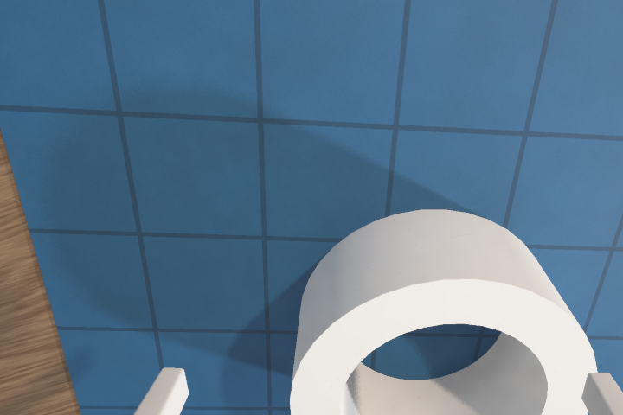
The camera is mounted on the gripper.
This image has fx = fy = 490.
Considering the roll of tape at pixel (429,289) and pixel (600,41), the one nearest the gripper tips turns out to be the roll of tape at pixel (429,289).
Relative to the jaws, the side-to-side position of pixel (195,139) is 0.068 m to the left.
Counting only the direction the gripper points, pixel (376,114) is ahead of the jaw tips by 0.083 m.
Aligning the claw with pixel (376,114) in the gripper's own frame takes 0.002 m to the left and 0.047 m up.
